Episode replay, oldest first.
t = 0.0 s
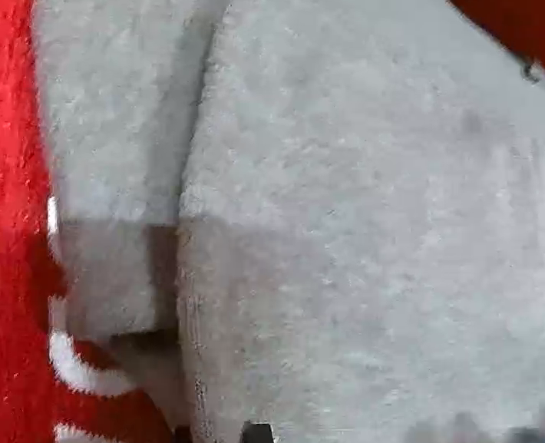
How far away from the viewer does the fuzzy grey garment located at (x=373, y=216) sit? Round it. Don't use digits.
seventeen centimetres

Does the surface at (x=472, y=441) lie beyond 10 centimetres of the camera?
yes

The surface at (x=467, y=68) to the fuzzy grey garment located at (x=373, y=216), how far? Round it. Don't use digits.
fifteen centimetres

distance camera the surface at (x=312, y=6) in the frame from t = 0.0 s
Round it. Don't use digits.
twenty centimetres

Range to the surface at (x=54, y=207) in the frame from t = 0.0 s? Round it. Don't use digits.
fourteen centimetres

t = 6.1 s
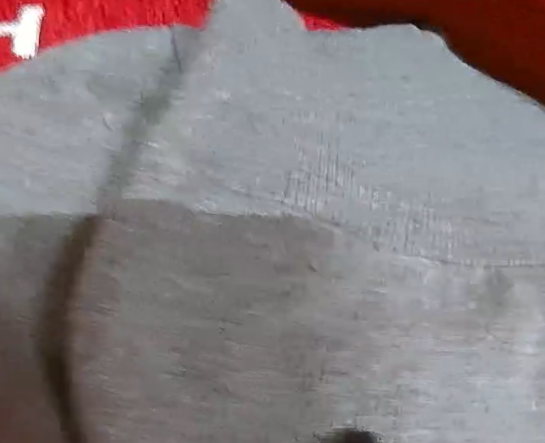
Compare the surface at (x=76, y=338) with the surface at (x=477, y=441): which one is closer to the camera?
the surface at (x=76, y=338)

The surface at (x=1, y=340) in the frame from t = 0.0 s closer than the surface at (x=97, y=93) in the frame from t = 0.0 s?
yes

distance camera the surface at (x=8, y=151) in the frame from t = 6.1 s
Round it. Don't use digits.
twelve centimetres

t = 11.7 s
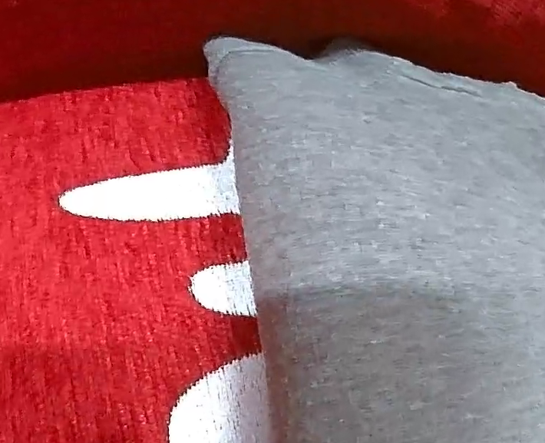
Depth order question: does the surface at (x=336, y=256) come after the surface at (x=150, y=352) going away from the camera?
no

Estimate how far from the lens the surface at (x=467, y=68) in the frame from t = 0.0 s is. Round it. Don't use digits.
twenty-six centimetres

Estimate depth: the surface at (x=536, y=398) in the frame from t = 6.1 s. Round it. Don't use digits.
fifteen centimetres

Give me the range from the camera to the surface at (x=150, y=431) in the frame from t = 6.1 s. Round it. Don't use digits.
ten centimetres

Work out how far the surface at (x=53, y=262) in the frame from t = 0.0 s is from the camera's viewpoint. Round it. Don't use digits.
thirteen centimetres

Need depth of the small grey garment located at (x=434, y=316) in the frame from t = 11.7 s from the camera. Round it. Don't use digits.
twelve centimetres

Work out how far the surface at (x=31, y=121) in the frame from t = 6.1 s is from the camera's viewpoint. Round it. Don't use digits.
twelve centimetres

